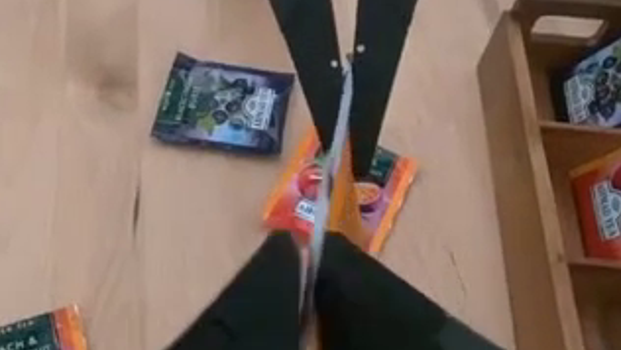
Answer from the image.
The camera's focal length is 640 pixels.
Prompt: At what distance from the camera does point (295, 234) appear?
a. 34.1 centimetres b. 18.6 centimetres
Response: a

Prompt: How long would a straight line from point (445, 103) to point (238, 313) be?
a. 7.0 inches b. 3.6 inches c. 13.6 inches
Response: c

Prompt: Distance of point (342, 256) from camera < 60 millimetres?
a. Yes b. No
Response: b

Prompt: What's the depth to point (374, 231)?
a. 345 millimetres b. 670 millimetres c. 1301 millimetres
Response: a

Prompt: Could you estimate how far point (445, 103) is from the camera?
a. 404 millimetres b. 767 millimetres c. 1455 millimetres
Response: a

